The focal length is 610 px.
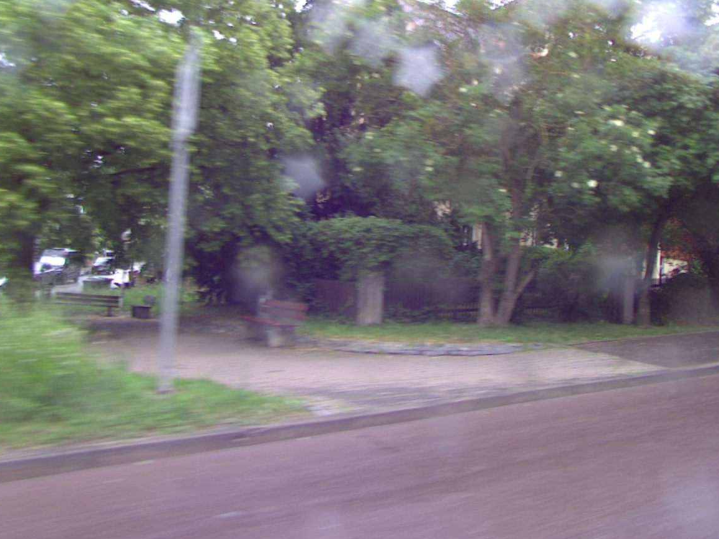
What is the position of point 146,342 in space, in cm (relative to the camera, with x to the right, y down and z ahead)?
(-383, 125, 1081)

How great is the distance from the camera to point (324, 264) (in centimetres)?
1546

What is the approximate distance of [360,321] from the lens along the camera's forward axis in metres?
12.7

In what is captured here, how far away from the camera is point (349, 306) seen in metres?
13.6

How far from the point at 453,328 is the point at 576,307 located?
18.4 ft

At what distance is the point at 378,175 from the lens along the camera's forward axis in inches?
428

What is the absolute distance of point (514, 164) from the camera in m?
11.5

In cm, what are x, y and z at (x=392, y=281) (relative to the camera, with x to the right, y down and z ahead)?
(70, 25, 1323)

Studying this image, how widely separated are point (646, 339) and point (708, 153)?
3122 millimetres

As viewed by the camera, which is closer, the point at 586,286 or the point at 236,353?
the point at 236,353

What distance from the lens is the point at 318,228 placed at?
15.4 m

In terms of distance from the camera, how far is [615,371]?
24.9 ft

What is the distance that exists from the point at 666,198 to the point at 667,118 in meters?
2.52

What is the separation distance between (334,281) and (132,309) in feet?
32.3

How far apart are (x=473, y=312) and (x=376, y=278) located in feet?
9.24

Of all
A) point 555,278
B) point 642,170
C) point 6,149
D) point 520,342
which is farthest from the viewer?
point 555,278

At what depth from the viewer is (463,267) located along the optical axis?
57.1ft

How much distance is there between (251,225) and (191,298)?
10.7 metres

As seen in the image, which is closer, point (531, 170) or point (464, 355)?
point (464, 355)

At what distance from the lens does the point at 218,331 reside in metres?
12.9

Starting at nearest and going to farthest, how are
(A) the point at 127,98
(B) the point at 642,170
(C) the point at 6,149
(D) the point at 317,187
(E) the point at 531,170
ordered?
1. (C) the point at 6,149
2. (A) the point at 127,98
3. (B) the point at 642,170
4. (E) the point at 531,170
5. (D) the point at 317,187

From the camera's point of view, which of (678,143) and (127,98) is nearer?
(127,98)

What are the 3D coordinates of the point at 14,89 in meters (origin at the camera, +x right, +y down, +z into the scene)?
(-5.05, -2.53, 8.57)
